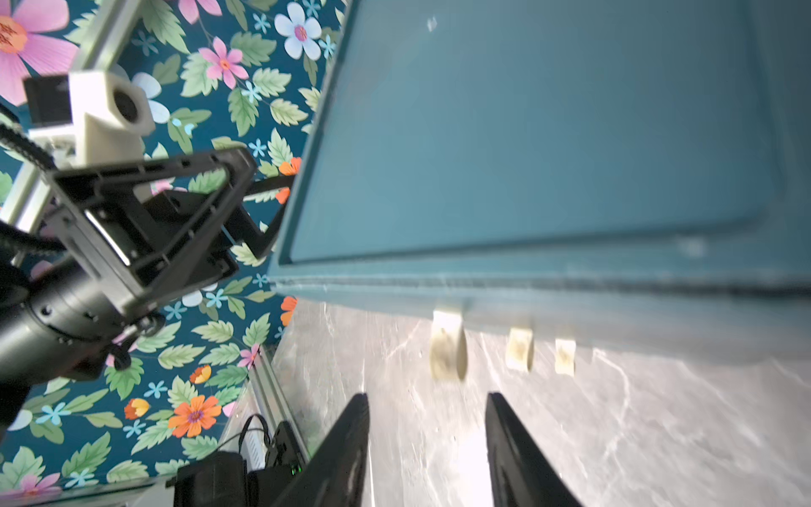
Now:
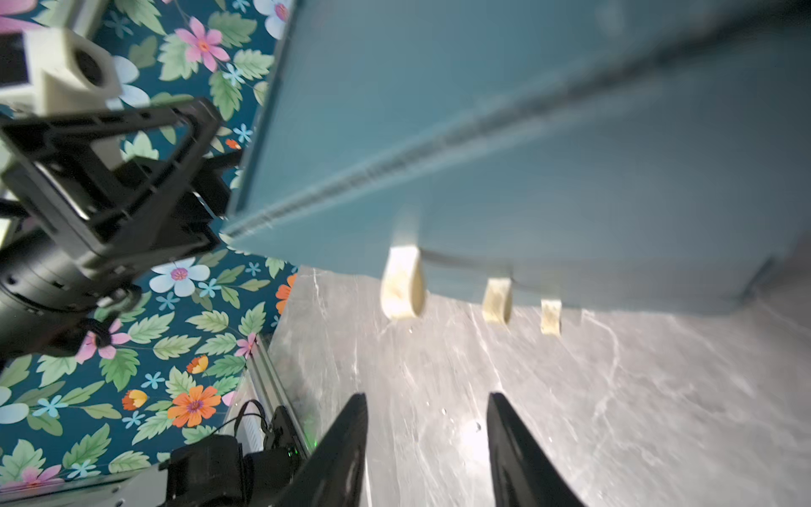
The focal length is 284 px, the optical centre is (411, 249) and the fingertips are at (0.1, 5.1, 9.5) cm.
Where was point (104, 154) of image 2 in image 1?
[140, 193]
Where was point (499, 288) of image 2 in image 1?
[522, 337]
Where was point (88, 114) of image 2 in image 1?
[133, 164]
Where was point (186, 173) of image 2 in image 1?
[221, 217]
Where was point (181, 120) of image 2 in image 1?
[218, 167]
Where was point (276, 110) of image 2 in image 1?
[320, 166]
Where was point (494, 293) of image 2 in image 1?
[517, 341]
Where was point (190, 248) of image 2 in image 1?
[215, 279]
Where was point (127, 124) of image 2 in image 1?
[168, 171]
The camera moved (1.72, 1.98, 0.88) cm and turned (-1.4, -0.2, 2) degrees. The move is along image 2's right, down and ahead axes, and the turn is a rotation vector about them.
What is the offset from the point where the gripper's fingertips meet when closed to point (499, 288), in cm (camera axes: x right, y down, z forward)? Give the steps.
Same point in image 1: (522, 337)
Lens distortion: small, but non-square pixels can throw off triangulation
Depth by eye ~ 14.4 cm
Right of the camera ~ 4.5 cm
Down from the camera ~ 1.8 cm
From the fingertips = (right, down, depth) - fingertips = (4.5, 1.8, 14.4) - (0.1, 5.1, 9.5) = (4.4, -3.3, 4.9) cm
Between the fingers? no
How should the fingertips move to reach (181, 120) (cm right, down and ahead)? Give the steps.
Same point in image 1: (218, 167)
Lens distortion: small
Corrected for the turn = (218, 167) rotated by (1.4, 0.2, -2) degrees = (215, 166)
Shift in y = 166 - 120 = 46 px
Pixels from centre = 166 - 249 = -83 px
Depth = (focal length * move down - pixels from centre * move ahead) / shift = (284 * 1.98 - (-83) * 0.88) / 46 = (562.32 - (-73.04)) / 46 = 635.36 / 46 = 13.8 cm
Right of the camera ~ -11.2 cm
Down from the camera ~ -5.9 cm
From the fingertips = (right, down, depth) - fingertips = (-11.2, -5.9, 13.8) - (0.1, 5.1, 9.5) = (-11.3, -11.0, 4.3) cm
Between the fingers? no
